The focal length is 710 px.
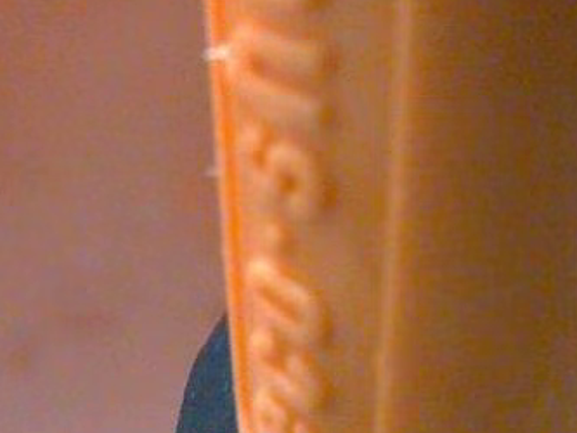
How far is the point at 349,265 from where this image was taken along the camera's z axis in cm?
5.7

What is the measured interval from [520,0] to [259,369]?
4.3 cm

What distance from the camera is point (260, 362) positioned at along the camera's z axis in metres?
0.069

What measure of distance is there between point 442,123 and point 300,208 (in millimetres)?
15

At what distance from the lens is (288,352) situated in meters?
0.065

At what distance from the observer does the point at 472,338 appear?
0.055 metres

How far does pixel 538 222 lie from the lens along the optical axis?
50 mm

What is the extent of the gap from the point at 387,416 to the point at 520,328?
15 millimetres

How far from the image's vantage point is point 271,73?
0.054 meters

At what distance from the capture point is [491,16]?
4.4 cm

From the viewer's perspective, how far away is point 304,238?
0.059 m

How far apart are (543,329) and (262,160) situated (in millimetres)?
26

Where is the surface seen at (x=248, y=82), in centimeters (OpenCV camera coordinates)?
(-0.3, -1.1, 5.6)

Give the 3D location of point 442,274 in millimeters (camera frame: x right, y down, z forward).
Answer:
(12, 4, 53)

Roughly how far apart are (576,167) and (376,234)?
0.015 metres

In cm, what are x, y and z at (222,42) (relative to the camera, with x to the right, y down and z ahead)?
(-0.5, -1.4, 5.7)

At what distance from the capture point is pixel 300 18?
5.0 cm

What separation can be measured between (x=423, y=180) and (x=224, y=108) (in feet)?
0.063
